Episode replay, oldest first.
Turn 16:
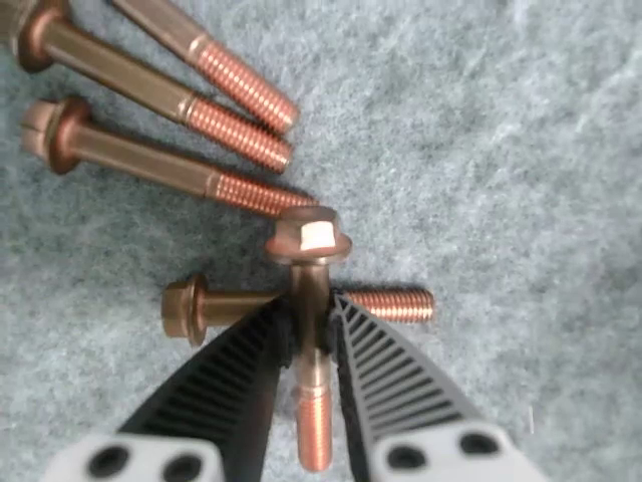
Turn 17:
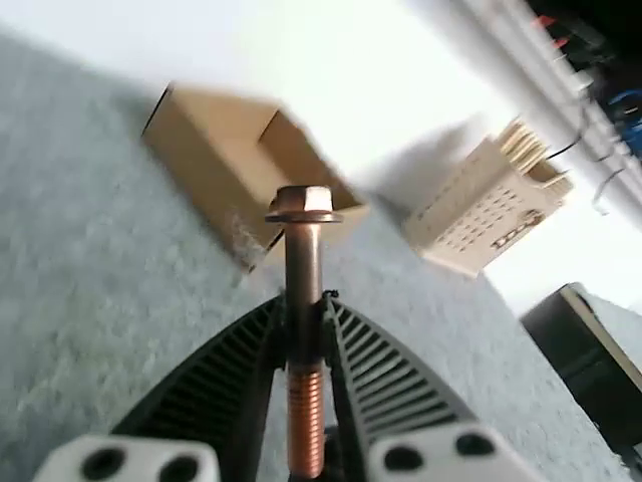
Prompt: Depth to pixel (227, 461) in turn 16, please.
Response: Roughly 2.9 inches.

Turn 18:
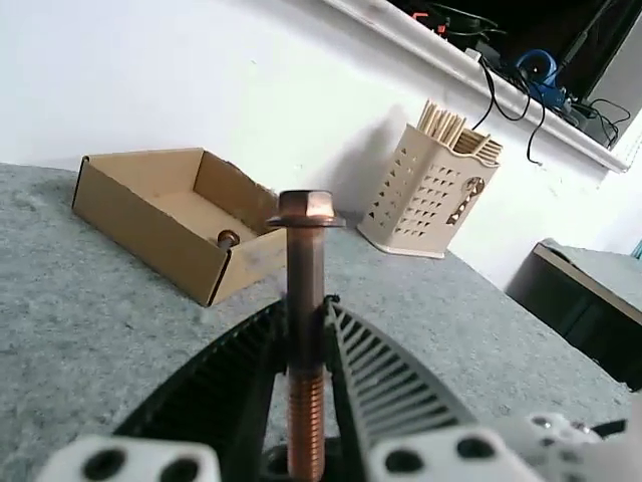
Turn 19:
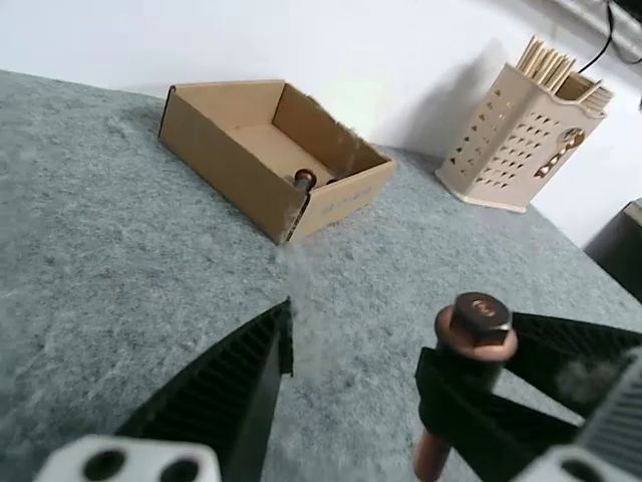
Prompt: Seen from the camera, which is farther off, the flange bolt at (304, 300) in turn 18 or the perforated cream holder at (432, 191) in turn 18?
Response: I think the perforated cream holder.

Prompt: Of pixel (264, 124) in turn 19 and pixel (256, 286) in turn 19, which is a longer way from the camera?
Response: Pixel (264, 124) in turn 19 sits farther back.

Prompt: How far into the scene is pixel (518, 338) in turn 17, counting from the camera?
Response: I'd estimate 24.6 inches.

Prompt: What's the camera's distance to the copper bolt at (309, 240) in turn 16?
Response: It's 4.2 inches away.

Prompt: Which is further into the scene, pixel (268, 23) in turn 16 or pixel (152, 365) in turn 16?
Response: The more distant is pixel (152, 365) in turn 16.

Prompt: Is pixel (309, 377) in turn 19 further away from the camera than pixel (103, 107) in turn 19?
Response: No

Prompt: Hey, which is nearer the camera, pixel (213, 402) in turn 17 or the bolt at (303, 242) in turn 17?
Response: Pixel (213, 402) in turn 17, I think.

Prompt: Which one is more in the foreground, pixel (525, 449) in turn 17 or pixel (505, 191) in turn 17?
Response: Pixel (525, 449) in turn 17 is in front.

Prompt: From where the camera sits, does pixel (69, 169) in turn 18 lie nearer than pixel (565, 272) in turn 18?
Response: Yes

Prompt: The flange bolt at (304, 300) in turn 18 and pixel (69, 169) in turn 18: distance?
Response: Best guess: 16.3 inches.

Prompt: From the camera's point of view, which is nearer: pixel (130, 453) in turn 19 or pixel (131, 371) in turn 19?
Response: Pixel (130, 453) in turn 19 is closest.

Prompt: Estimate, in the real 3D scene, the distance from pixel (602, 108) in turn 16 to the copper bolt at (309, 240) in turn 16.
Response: Roughly 3.2 inches in a straight line.

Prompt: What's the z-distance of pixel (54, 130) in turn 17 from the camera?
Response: The camera is 12.5 inches from pixel (54, 130) in turn 17.

